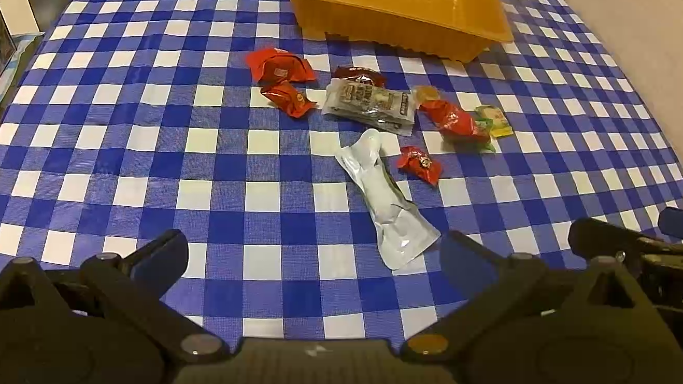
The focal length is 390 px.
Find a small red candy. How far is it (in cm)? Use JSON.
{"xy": [421, 164], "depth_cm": 32.3}
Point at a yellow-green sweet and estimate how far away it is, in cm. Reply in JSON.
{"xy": [495, 120], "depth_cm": 37.3}
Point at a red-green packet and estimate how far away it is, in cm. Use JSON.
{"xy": [455, 121], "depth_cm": 33.5}
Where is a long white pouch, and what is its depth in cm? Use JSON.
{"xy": [390, 205], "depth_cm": 29.0}
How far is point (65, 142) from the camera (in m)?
0.32
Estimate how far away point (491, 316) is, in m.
0.07
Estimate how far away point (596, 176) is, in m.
0.35
